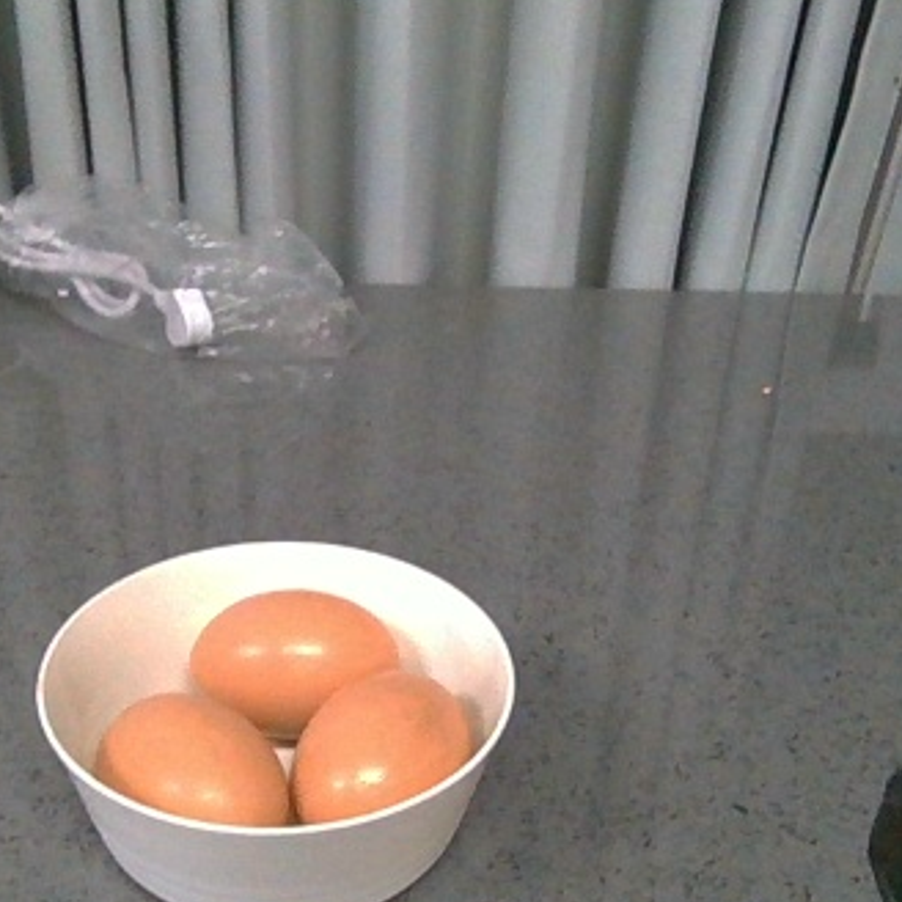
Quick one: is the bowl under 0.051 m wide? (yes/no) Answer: no
